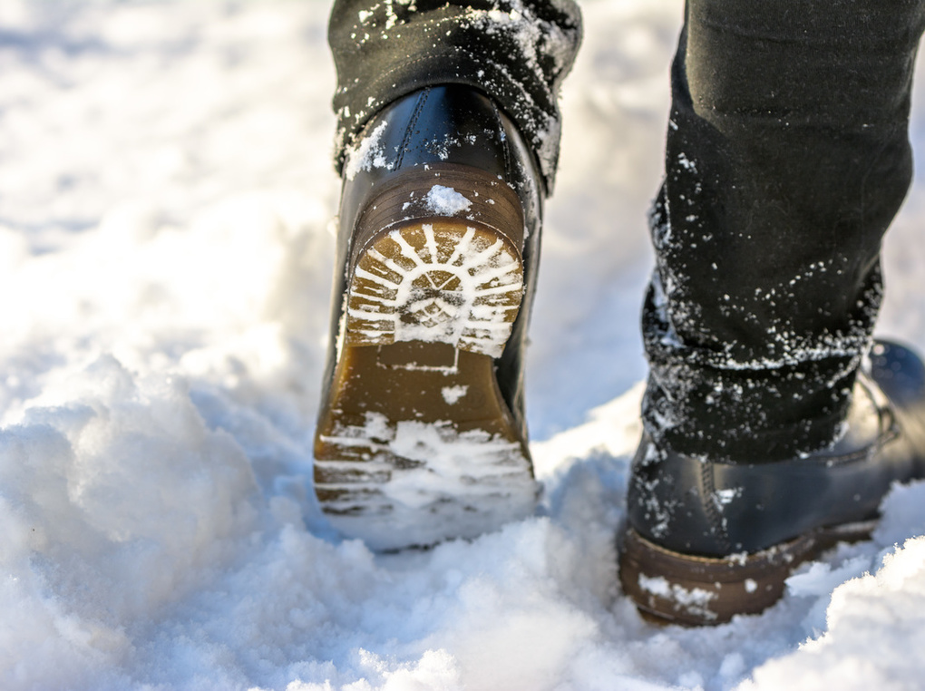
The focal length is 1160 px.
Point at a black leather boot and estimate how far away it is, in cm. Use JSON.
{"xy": [429, 326], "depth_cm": 54.6}
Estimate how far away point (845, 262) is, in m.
0.544
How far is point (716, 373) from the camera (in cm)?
57.0
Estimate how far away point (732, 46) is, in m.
0.505
